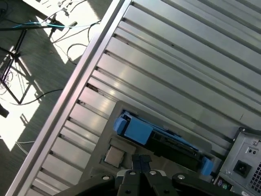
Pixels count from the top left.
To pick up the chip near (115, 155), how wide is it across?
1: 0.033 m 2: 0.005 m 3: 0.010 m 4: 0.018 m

1

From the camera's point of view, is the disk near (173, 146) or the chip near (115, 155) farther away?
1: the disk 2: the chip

2

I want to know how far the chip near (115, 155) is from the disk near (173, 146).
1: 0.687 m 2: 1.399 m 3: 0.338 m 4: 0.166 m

4

